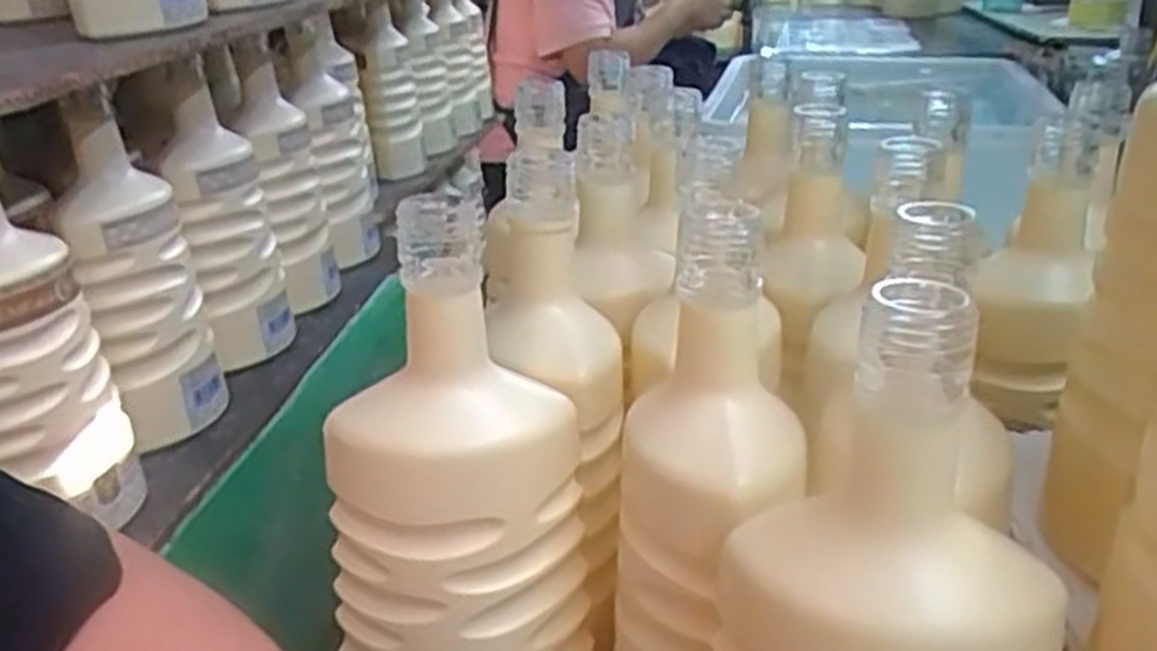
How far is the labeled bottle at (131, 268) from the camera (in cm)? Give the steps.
Endpoints: (70, 95), (197, 433)
Actual span ≈ 23.3 cm
Span in pixels = √((197 - 70)² + (433 - 95)²) = 361 px
Focal length ≈ 1000 px
Depth = focal length · actual span / span in pixels = 1000 · 23.3 / 361 = 64.5 cm
